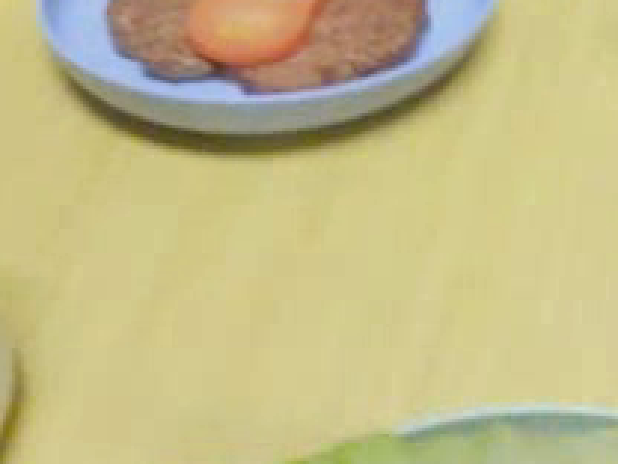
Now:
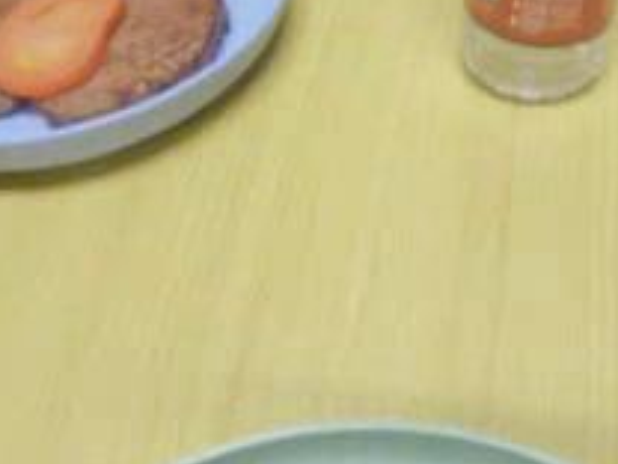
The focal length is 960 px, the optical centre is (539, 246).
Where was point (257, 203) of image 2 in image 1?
[455, 196]
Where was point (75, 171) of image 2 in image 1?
[272, 140]
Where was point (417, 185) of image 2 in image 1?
[611, 197]
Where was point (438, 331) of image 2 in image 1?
out of view
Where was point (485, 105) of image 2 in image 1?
out of view
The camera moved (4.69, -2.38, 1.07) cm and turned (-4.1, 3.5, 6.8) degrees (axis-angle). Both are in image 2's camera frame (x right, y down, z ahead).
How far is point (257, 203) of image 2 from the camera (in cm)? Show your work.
Match in image 1: (455, 196)
Lens distortion: too large to triangulate
Estimated depth ≈ 34.2 cm
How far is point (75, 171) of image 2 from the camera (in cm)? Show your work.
Match in image 1: (272, 140)
Lens distortion: too large to triangulate
Estimated depth ≈ 34.2 cm
